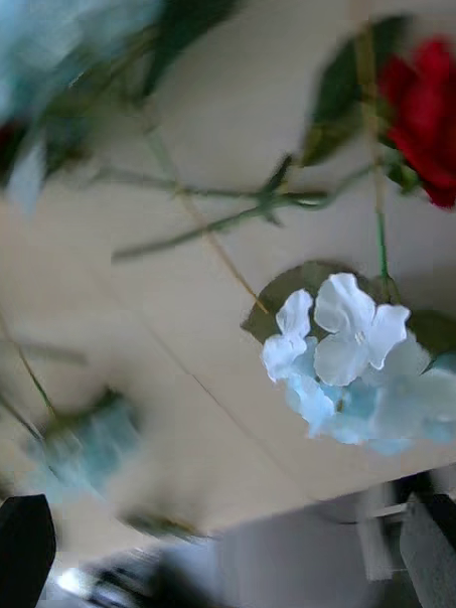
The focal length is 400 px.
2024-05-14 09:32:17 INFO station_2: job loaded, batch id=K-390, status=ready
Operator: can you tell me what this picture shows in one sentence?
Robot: a slightly blurry view from a gripper camera of pale blue and red flowers with green stems and leaves lying on a light-coloured tabletop.
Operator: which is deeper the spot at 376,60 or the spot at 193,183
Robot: The spot at 193,183
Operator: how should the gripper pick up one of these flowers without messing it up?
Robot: grip it gently by the stem so the petals don't get crushed.
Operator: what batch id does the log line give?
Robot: batch id K-390
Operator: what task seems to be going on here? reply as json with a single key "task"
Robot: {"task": "picking up or arranging flowers laid out on a table"}
